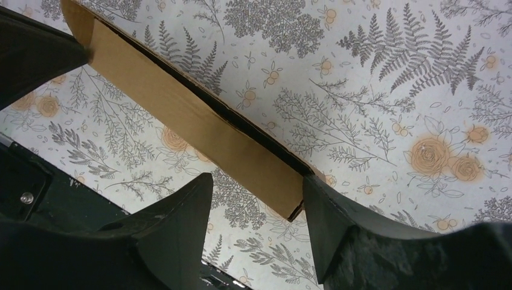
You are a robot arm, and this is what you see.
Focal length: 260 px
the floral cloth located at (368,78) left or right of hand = Right
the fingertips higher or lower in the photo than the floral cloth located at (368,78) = Lower
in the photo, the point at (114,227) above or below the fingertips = Below
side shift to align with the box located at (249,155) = Left: 0.5 centimetres
